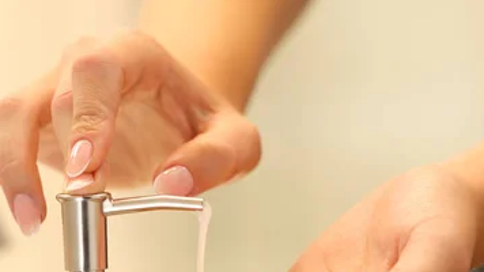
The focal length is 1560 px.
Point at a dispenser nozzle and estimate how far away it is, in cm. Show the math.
Pixel: (94, 226)
Edge pixels: (64, 246), (201, 199)
Apparent span = √((201 - 64)² + (246 - 199)²) = 145 px
True span ≈ 5.4 cm
Depth = focal length × true span / apparent span = 1560 × 5.4 / 145 = 58.1 cm
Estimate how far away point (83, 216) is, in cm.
57.2
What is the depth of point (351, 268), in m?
0.597
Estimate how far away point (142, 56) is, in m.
0.612
